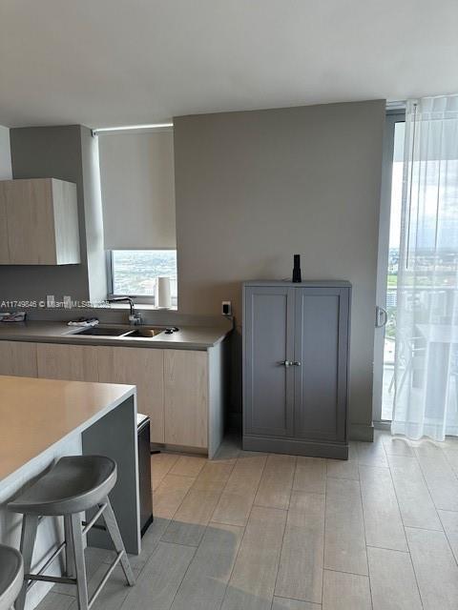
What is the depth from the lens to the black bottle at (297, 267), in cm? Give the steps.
Edge pixels: (297, 254), (297, 283)
Physical span across the line of sight ≈ 21.9 cm
Span in pixels = 283 - 254 = 29 px
Focal length ≈ 430 px
Depth = focal length · physical span / span in pixels = 430 · 21.9 / 29 = 324.7 cm
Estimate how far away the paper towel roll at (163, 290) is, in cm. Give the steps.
Edge pixels: (163, 277), (163, 308)
Physical span across the line of sight ≈ 28.3 cm
Span in pixels = 308 - 277 = 31 px
Depth = focal length · physical span / span in pixels = 430 · 28.3 / 31 = 392.5 cm
